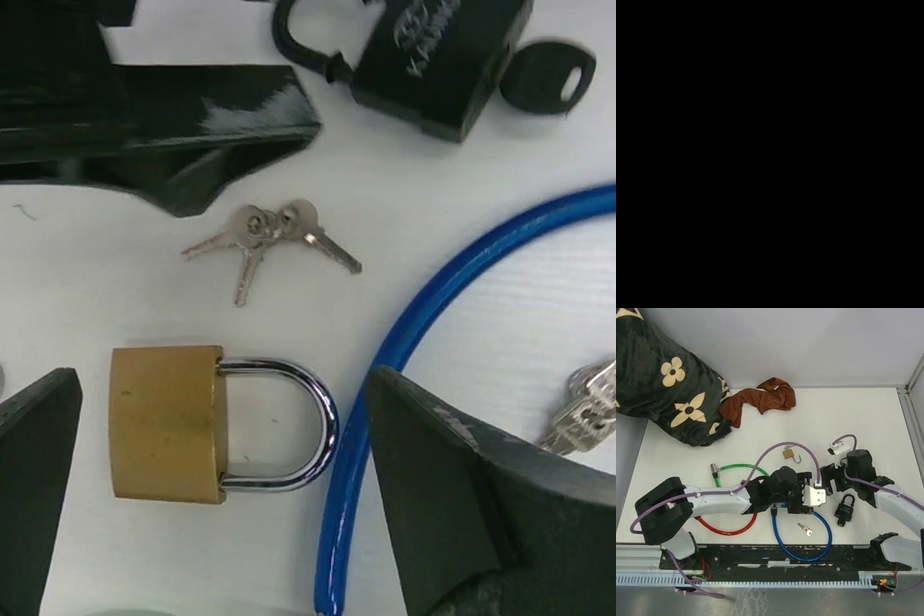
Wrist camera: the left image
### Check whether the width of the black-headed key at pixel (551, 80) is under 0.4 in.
no

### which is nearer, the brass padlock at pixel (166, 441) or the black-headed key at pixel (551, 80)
I'd say the black-headed key.

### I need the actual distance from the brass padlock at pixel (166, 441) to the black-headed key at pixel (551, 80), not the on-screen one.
It's about 20.0 cm.

